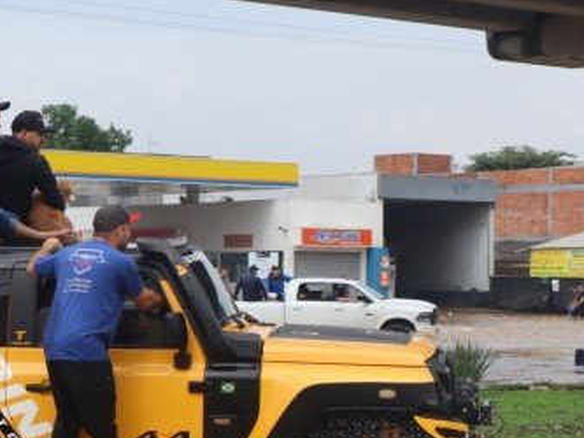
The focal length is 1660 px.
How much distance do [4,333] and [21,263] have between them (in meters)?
0.39

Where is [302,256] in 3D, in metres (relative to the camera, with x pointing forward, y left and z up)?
(52.42, -0.33, -1.19)

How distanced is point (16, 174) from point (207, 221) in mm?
45654

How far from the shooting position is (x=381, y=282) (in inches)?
2043

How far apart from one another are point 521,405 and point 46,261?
420 inches

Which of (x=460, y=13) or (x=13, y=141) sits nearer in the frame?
(x=13, y=141)

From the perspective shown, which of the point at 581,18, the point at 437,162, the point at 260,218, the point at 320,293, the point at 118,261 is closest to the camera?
the point at 118,261

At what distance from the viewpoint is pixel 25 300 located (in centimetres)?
872

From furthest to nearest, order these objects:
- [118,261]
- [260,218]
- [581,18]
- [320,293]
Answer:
[260,218] → [320,293] → [581,18] → [118,261]

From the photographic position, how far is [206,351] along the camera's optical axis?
855 centimetres

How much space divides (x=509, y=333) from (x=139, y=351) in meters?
33.9

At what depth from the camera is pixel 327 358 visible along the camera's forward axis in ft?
28.2

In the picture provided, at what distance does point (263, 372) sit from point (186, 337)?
0.44 m

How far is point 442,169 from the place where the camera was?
7715 centimetres

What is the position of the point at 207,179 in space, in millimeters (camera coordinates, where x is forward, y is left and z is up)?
(51375, 2584, 1213)

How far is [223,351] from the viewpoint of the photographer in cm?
854

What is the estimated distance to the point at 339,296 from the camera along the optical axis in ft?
112

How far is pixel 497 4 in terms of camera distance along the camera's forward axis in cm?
2412

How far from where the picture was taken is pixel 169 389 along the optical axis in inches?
336

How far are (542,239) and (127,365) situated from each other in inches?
2526

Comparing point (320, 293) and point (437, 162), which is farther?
point (437, 162)

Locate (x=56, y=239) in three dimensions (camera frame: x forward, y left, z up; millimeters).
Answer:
(9013, 1262, -109)

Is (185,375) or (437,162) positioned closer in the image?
(185,375)
